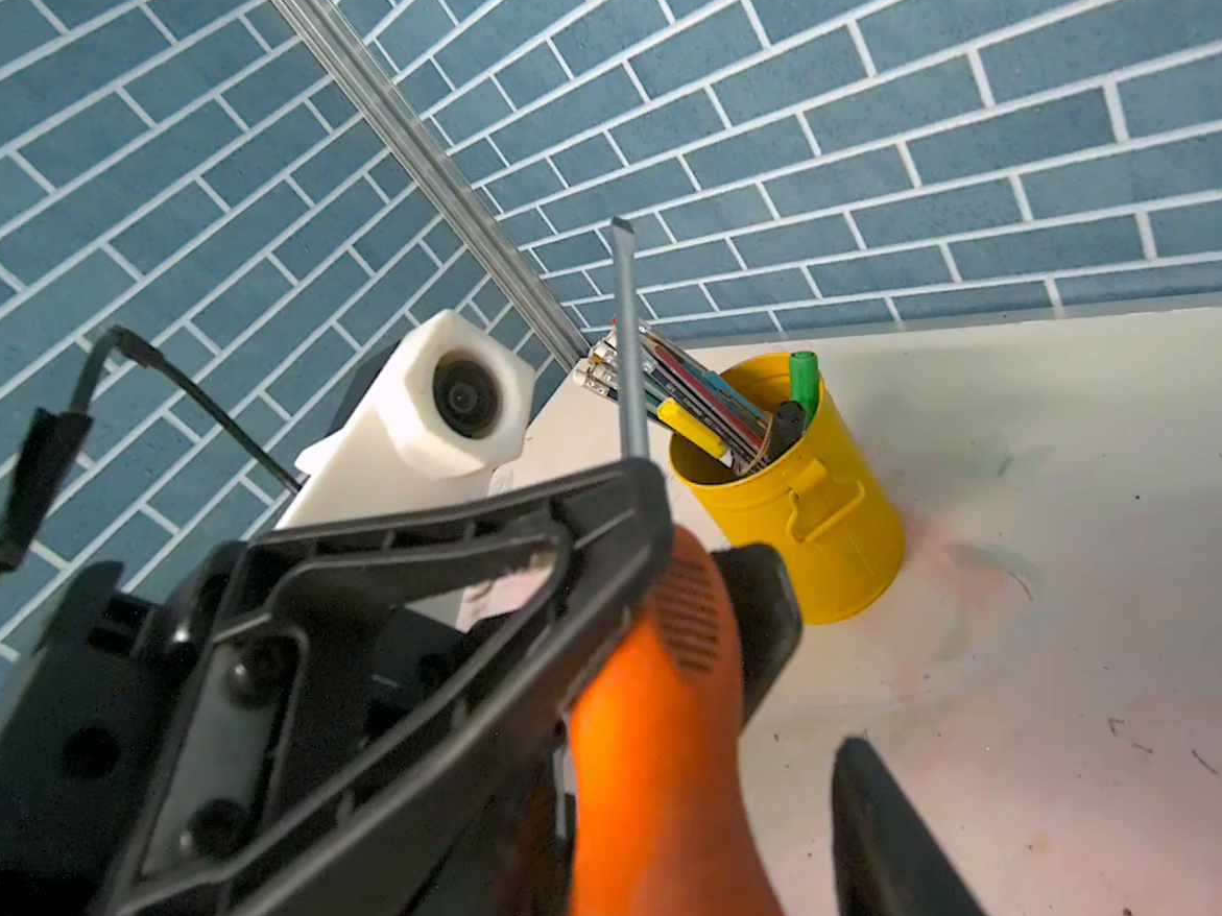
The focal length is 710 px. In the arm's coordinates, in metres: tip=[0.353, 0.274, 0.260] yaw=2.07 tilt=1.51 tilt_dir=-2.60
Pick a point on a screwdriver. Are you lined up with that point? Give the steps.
Screwdriver: at (670, 695)
Where the gripper would land if it went straight down: (673, 778)
Gap right in the picture ≈ 0.011 m
Gap up in the picture ≈ -0.005 m, after correcting for the viewing angle (in raw pixels, the point is above the landing spot)
Picture right, in the arm's axes = (cos(yaw), sin(yaw)) = (cos(2.07), sin(2.07)) = (-0.479, 0.878)
Picture up, in the arm's axes = (-sin(yaw), cos(yaw)) = (-0.878, -0.479)
Move = gap right × picture right + gap up × picture up = 0.011 × (-0.479, 0.878) + (-0.005) × (-0.878, -0.479) = (-0.001, 0.012) m
Target = tip + move = (0.353, 0.274) + (-0.001, 0.012) = (0.352, 0.286) m
Distance to move = √((-0.001)² + 0.012²) = 0.012 m
Lined up (within 0.02 m)? 0.012 < 0.02, so yes
